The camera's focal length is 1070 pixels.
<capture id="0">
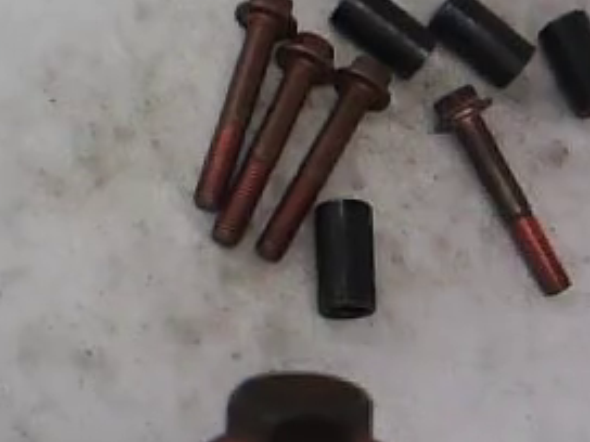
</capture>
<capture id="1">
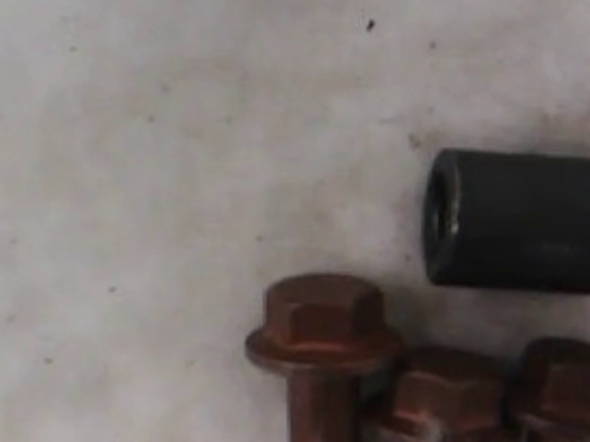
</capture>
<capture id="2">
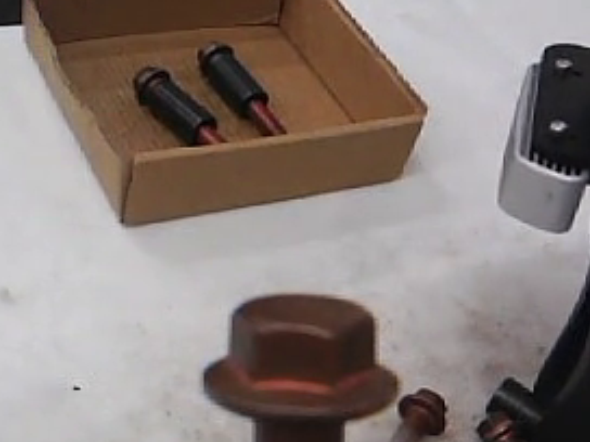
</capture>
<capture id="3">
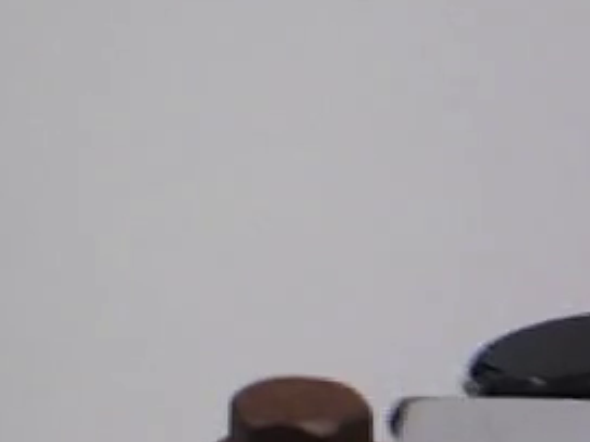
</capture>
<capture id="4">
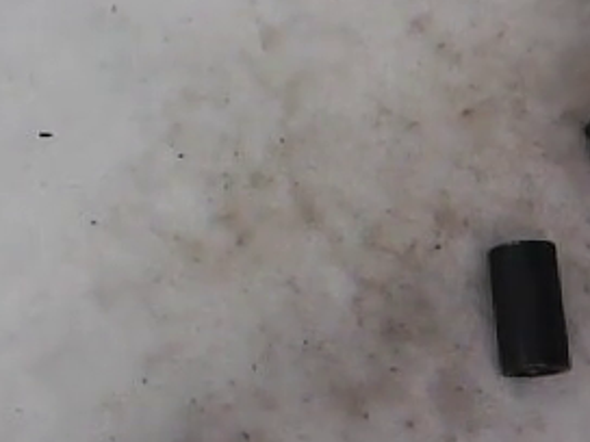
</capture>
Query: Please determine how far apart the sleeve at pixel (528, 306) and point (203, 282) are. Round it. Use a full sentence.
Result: The sleeve at pixel (528, 306) and point (203, 282) are 3 in apart.
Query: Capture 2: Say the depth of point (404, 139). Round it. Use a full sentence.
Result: The z-distance from the camera to point (404, 139) is 21 in.
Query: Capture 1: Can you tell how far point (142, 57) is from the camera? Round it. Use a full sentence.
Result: Along the camera's viewing axis, point (142, 57) is 6 in out.
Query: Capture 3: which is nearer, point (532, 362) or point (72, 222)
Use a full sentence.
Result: Depth-wise, of point (532, 362) and point (72, 222), the nearer is point (532, 362).
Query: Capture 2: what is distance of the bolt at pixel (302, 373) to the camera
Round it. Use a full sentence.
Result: The bolt at pixel (302, 373) has a depth from the camera of 4 in.
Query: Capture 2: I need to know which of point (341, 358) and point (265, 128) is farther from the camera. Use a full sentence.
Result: Of the two, point (341, 358) and point (265, 128), the farther is point (265, 128).
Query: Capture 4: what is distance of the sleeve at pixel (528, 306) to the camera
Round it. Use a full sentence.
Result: Along the camera's viewing axis, the sleeve at pixel (528, 306) is 11 in out.
